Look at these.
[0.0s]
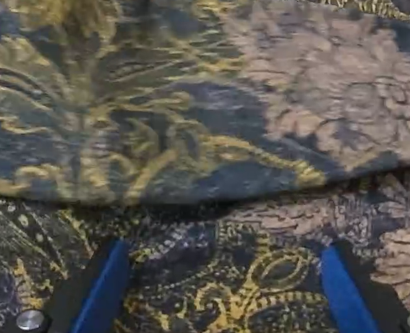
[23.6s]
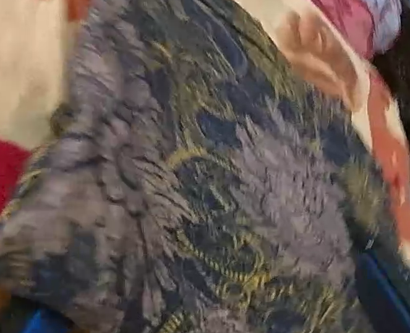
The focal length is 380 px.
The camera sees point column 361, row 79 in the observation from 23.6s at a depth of 499mm.
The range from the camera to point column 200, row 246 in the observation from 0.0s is 119mm.
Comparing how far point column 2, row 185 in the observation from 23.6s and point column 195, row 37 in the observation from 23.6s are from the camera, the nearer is point column 2, row 185 in the observation from 23.6s.
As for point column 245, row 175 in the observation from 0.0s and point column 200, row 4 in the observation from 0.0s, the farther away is point column 200, row 4 in the observation from 0.0s.
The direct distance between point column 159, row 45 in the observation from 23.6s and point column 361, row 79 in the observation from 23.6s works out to 403mm.
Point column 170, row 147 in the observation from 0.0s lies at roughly 139mm from the camera.
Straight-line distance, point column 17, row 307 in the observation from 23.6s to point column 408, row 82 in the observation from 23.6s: 1535mm.
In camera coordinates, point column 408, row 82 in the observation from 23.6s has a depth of 1309mm.
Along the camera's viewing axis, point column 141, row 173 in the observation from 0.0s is 129mm out.
